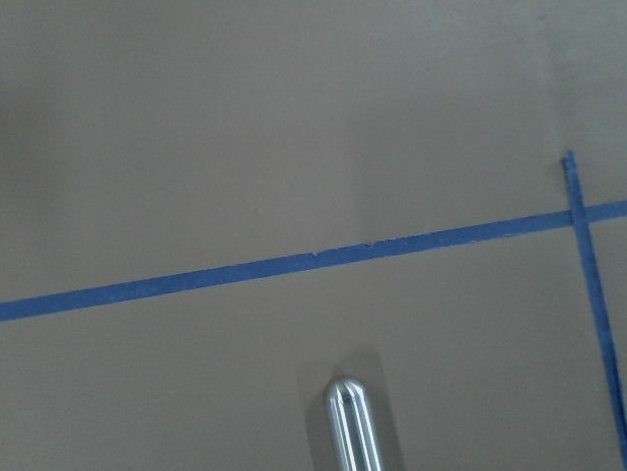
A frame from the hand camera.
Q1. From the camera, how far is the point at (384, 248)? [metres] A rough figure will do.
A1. Approximately 0.24 meters.

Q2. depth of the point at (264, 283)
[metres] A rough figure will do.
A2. The point at (264, 283) sits about 0.24 meters away.

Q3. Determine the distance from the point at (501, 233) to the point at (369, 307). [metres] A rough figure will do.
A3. The distance is about 0.08 meters.

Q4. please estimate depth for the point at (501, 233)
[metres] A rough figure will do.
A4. About 0.25 meters from the camera.

